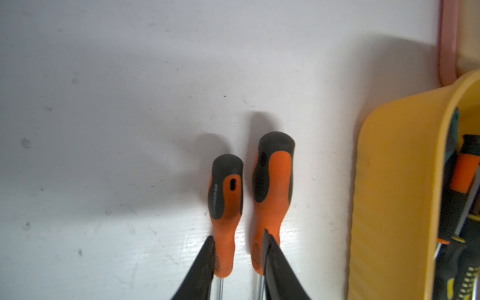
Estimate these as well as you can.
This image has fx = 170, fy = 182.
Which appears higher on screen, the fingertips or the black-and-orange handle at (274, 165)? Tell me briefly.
In the camera image, the black-and-orange handle at (274, 165) appears higher than the fingertips.
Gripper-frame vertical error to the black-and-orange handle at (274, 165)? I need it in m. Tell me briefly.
0.027 metres up.
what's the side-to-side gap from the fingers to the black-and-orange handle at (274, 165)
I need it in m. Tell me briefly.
It comes to 0.024 metres right.
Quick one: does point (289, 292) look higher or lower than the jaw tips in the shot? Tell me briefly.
In the shot, point (289, 292) appears lower than the jaw tips.
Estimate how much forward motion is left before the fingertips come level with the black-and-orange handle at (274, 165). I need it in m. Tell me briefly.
0.033 metres.
